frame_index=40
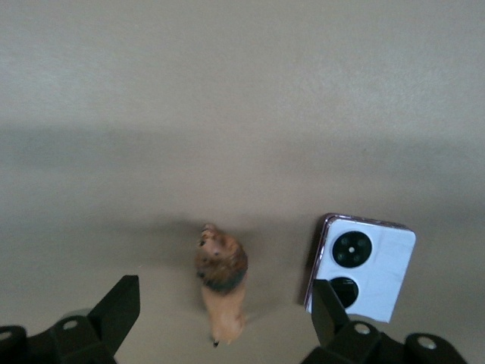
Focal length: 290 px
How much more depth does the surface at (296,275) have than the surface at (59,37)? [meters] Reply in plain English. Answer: The range offset of the surface at (296,275) beyond the surface at (59,37) is 0.046 metres.
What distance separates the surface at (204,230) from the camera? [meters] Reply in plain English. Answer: The surface at (204,230) has a depth from the camera of 0.235 metres.
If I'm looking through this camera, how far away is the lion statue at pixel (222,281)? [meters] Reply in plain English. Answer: The lion statue at pixel (222,281) has a depth from the camera of 0.184 metres.
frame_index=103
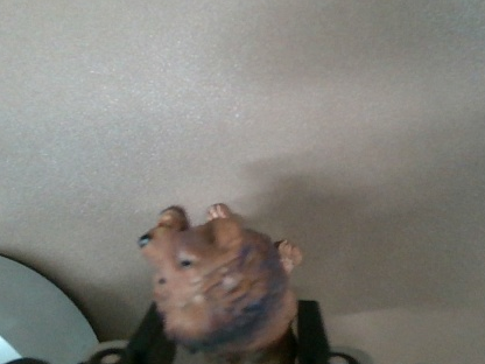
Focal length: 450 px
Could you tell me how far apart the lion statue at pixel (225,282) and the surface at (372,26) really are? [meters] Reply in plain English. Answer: Straight-line distance, the lion statue at pixel (225,282) to the surface at (372,26): 0.102 metres.
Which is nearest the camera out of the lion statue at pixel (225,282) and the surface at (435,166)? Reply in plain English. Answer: Looking at the lion statue at pixel (225,282) and the surface at (435,166), what sits nearer the lens is the lion statue at pixel (225,282).
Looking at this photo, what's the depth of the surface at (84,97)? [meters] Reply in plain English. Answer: The surface at (84,97) appears at a camera distance of 0.174 metres.
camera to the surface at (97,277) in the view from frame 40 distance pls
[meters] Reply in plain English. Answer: The camera sees the surface at (97,277) in the view from frame 40 at a depth of 0.242 metres.
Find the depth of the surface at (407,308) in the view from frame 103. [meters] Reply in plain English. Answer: The surface at (407,308) in the view from frame 103 lies at roughly 0.176 metres from the camera.
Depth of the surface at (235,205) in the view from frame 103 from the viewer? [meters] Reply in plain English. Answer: From where the picture was taken, the surface at (235,205) in the view from frame 103 is about 0.176 metres away.
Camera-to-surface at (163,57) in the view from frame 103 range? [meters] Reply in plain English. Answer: The surface at (163,57) in the view from frame 103 lies at roughly 0.166 metres from the camera.
